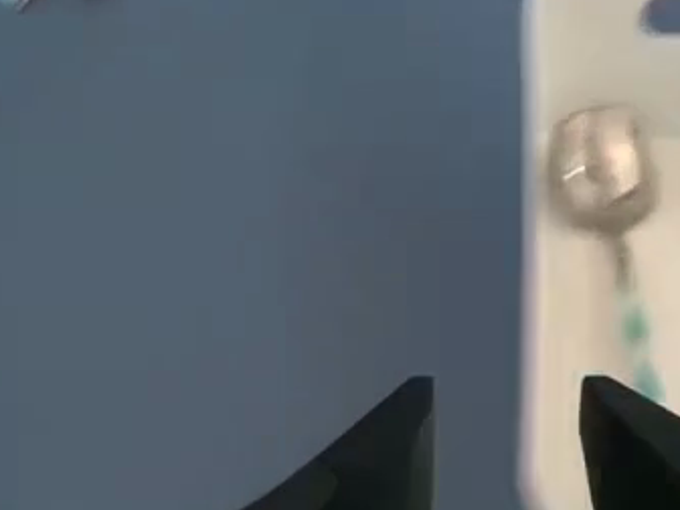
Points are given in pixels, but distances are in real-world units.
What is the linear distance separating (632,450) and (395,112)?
0.804 ft

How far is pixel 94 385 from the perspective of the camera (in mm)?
259

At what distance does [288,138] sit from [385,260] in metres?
0.084

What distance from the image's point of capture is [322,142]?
30.4 centimetres

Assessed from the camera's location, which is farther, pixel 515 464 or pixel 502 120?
pixel 502 120

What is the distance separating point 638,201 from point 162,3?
0.286 meters

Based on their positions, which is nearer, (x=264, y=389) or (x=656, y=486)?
(x=656, y=486)

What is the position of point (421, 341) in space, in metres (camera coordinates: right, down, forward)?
(0.030, 0.031, 0.237)

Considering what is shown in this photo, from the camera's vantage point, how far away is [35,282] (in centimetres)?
29.5

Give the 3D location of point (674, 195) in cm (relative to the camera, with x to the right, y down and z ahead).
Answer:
(13.1, -2.4, 24.2)

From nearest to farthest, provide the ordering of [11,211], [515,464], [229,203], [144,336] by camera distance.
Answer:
[515,464]
[144,336]
[229,203]
[11,211]

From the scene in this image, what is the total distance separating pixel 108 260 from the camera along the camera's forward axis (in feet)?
0.961

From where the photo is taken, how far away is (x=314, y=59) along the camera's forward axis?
33.7 cm

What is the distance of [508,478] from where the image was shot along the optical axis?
20.2 centimetres

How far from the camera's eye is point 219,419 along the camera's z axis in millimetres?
238

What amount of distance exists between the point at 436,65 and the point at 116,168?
0.156 m

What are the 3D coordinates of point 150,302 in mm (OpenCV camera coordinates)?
(-74, 19, 275)

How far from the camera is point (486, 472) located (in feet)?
0.672

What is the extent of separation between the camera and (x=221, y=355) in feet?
0.832

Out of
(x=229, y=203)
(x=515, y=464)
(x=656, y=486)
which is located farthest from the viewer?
(x=229, y=203)

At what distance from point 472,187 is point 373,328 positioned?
75 millimetres

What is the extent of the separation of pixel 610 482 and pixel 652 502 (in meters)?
0.013
